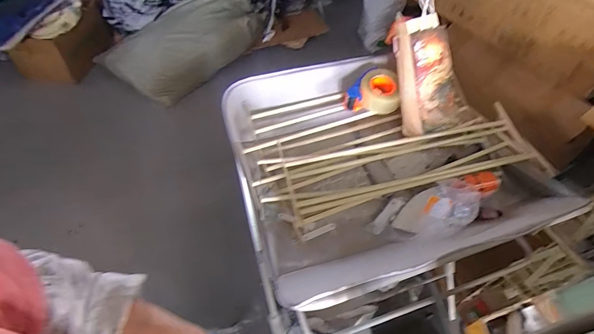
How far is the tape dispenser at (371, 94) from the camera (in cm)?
99.3
